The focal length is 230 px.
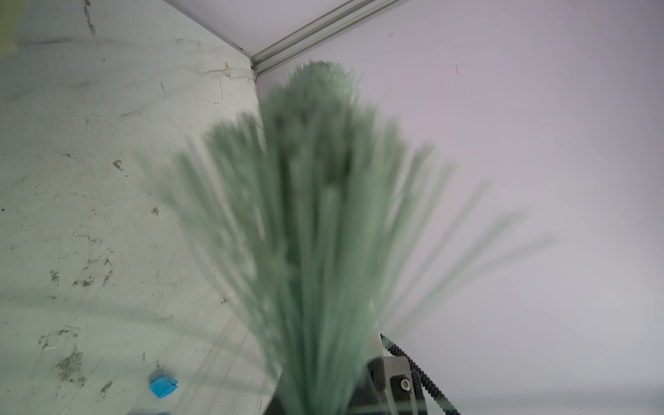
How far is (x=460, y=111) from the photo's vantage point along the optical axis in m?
0.427

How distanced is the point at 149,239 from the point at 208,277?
87 millimetres

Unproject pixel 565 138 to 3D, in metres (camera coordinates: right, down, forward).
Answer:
(0.388, -0.101, 0.377)

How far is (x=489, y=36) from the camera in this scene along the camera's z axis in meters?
0.399

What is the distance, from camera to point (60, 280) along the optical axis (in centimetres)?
19.1

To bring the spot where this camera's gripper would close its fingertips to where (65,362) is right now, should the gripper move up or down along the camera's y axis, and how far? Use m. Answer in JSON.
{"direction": "down", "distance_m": 0.067}

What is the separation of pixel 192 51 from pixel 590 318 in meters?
0.762

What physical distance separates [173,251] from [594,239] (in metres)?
0.626

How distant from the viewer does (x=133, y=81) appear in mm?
271

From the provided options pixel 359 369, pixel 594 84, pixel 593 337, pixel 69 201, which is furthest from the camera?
pixel 593 337

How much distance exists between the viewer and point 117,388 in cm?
21.0

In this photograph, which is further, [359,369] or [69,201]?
[69,201]

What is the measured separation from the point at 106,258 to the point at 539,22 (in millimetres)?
655

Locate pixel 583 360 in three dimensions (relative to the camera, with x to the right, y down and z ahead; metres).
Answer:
(0.446, 0.251, 0.402)

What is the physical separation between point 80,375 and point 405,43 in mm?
607

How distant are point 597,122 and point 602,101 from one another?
0.028m

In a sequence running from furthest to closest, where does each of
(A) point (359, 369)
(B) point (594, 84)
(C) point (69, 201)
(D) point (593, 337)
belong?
1. (D) point (593, 337)
2. (B) point (594, 84)
3. (C) point (69, 201)
4. (A) point (359, 369)

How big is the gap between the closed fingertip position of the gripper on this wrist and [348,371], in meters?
0.027

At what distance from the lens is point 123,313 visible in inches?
8.84

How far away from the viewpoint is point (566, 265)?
15.54 inches

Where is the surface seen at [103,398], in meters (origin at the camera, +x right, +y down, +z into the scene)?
(-0.192, 0.157, 0.201)

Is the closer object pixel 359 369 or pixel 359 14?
pixel 359 369

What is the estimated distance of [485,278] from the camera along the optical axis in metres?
0.443

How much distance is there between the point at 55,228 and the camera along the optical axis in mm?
194

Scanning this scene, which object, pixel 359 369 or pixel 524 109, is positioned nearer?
pixel 359 369

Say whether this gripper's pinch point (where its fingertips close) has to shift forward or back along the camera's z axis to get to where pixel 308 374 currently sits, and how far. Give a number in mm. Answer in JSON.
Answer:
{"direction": "back", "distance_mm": 27}

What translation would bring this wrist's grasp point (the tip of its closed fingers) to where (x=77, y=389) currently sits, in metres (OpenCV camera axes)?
(-0.200, 0.089, 0.094)
